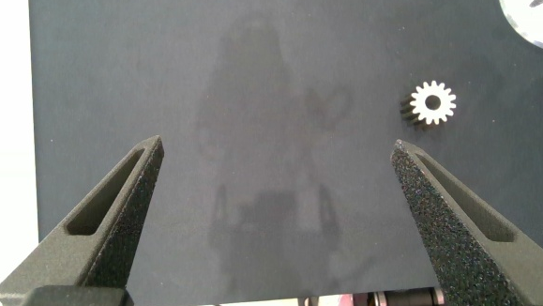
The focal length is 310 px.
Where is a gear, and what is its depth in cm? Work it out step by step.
Location: (428, 106)
Endpoints: (415, 93), (445, 120)
Size in the image = √((445 - 415)² + (120 - 93)²) = 40 px
Actual size ≈ 3.8 cm
Depth = focal length · actual size / size in the image = 310 · 3.8 / 40 = 29.4 cm
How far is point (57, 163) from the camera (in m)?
0.33
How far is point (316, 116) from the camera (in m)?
0.32
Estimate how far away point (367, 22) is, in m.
0.33
